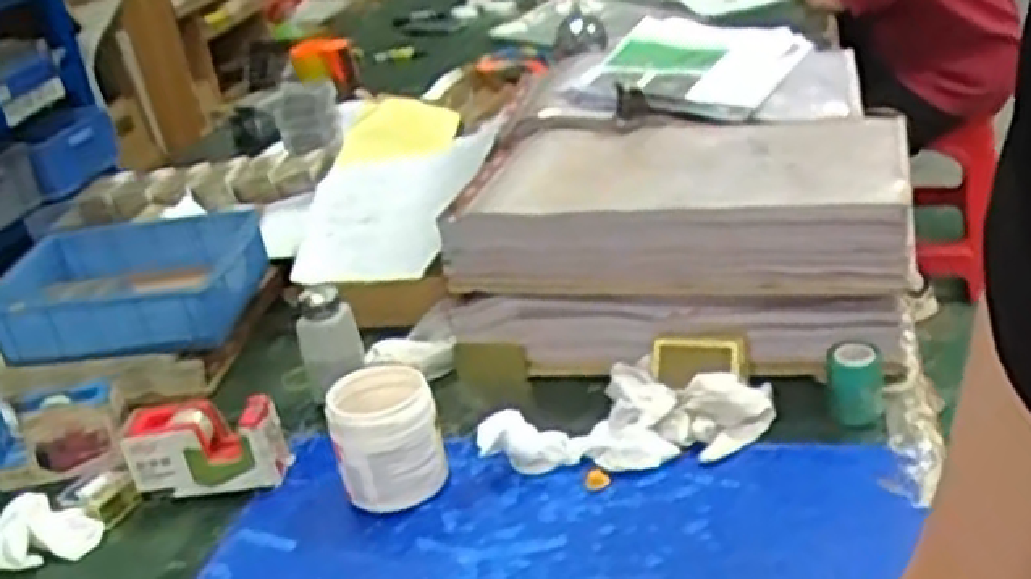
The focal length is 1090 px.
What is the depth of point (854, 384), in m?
0.98
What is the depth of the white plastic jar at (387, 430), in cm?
98.3
